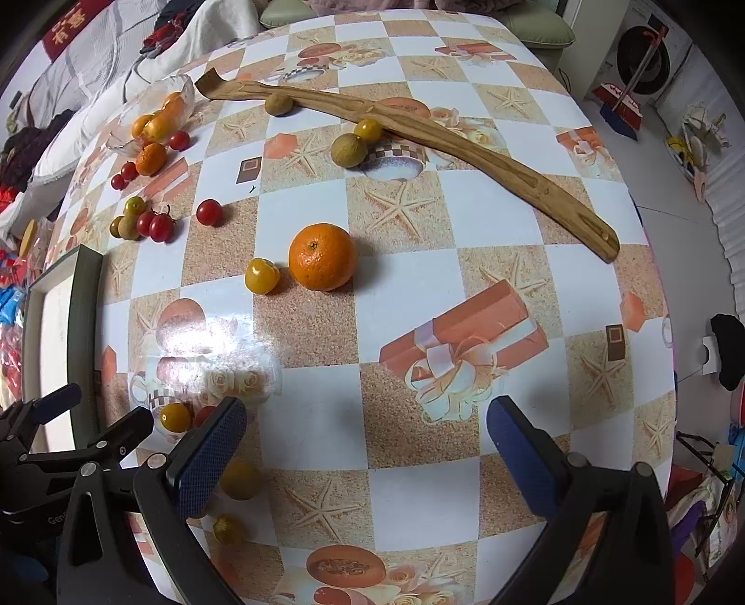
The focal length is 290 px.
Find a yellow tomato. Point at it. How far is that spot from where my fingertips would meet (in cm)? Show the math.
Where the fingertips would meet: at (368, 396), depth: about 12.9 cm
Yellow tomato: at (262, 276), depth: about 16.2 cm
Forward = object depth - fingertip depth = 16.2 - 12.9 = 3.3 cm
Right of the fingertips: about -6.2 cm
Down from the fingertips: about -6.1 cm
Total distance = sqrt(forward^2 + right^2 + down^2) = sqrt(3.3^2 + (-6.2)^2 + (-6.1)^2) = 9.3 cm
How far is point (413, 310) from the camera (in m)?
0.166
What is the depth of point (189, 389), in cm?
17.0
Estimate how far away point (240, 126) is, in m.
0.213
